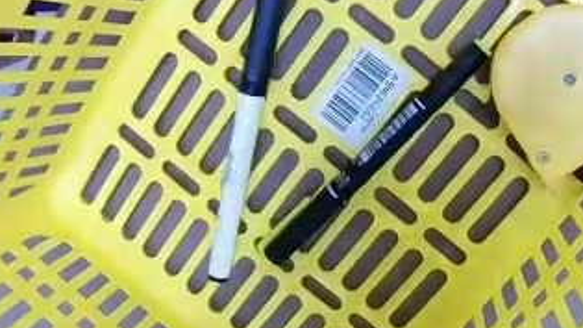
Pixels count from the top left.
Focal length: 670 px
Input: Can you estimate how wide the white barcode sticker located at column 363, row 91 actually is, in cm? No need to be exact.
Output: 3 centimetres
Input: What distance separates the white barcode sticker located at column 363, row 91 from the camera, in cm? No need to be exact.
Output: 27 centimetres
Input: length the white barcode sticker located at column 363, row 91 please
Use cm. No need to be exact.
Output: 4 centimetres
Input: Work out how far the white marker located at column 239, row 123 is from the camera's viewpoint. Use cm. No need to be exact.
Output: 28 centimetres
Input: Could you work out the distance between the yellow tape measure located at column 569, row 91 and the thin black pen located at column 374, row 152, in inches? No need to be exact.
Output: 3 inches
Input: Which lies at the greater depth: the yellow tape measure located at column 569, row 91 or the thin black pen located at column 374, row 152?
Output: The thin black pen
